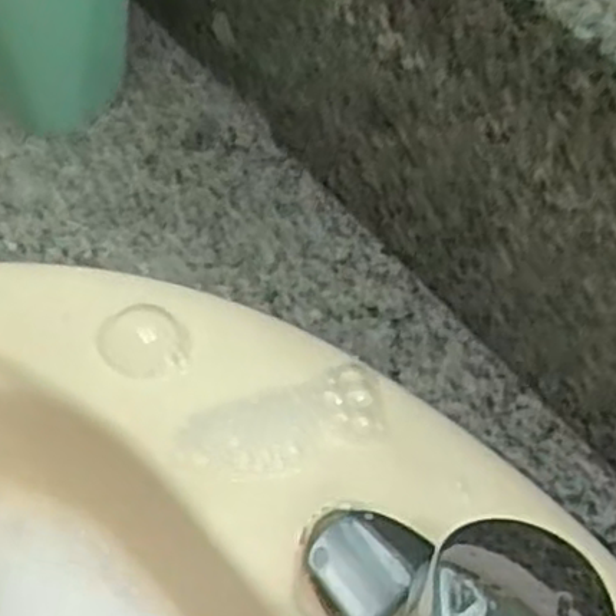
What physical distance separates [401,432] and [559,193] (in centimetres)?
10.3

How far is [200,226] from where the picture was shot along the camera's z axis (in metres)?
0.429

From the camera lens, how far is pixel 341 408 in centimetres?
36.0

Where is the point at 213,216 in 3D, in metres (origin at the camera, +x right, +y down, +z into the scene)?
(-0.043, -0.042, 0.433)

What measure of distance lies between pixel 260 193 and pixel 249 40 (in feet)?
0.226

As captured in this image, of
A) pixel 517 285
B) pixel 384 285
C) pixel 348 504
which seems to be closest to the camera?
pixel 348 504

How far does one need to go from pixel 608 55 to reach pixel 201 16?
0.234 meters

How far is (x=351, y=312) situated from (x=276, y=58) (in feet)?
0.388

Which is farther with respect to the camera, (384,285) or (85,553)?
(384,285)

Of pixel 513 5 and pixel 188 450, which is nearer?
pixel 513 5

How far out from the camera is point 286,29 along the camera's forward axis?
0.409 meters

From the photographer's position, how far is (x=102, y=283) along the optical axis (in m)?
0.389

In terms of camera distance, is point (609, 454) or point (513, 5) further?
point (609, 454)

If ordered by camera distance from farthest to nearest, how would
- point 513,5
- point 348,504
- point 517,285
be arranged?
1. point 517,285
2. point 348,504
3. point 513,5

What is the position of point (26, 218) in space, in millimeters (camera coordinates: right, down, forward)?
(-125, -40, 421)

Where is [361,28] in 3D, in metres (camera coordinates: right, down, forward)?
(0.020, -0.107, 0.372)

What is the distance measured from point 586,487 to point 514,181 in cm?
12.2

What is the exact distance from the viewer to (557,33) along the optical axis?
0.297 m

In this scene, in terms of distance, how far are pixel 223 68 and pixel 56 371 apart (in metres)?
0.188

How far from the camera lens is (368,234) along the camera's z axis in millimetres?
436

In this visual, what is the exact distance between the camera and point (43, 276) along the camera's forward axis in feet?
1.270

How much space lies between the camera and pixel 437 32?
0.338 metres

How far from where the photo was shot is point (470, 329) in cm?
40.7
